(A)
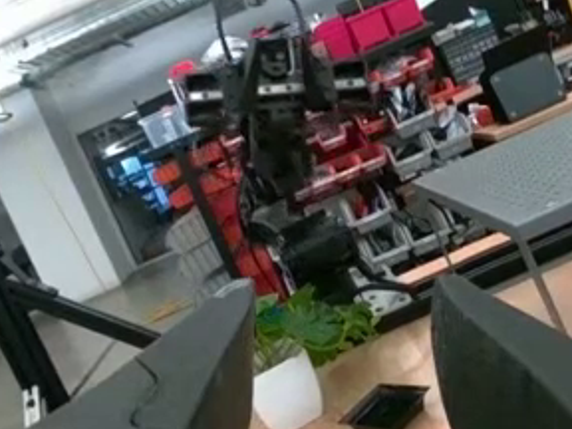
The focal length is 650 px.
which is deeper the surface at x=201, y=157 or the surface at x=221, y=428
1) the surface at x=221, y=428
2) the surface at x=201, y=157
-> 2
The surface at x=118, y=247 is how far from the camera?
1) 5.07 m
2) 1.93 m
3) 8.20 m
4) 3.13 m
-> 1
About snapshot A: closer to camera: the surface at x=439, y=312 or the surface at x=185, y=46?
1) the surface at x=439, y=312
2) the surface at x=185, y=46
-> 1
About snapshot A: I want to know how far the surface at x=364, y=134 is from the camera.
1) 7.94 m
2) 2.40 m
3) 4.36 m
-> 2
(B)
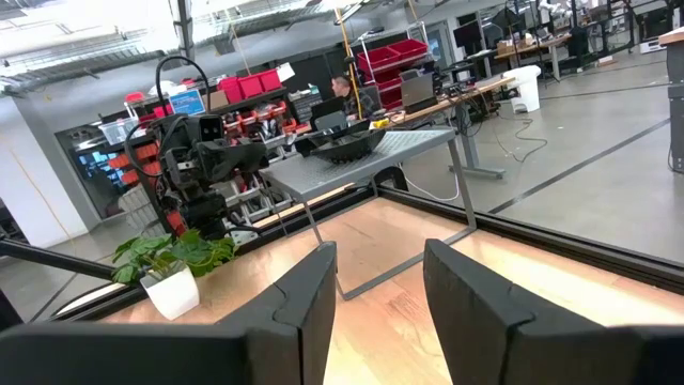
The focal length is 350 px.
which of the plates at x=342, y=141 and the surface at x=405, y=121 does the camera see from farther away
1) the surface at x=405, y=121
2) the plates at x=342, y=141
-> 1
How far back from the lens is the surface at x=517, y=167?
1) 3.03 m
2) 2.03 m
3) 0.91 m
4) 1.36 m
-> 1
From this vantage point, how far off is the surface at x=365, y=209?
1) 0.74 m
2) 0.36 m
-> 1
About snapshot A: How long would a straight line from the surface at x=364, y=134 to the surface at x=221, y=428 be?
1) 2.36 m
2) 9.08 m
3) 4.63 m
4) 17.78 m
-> 1
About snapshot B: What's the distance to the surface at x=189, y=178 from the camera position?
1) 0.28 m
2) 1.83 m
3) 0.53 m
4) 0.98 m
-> 3
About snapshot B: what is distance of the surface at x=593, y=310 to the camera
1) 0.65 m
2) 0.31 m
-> 2
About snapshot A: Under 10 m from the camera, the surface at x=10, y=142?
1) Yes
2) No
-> 1
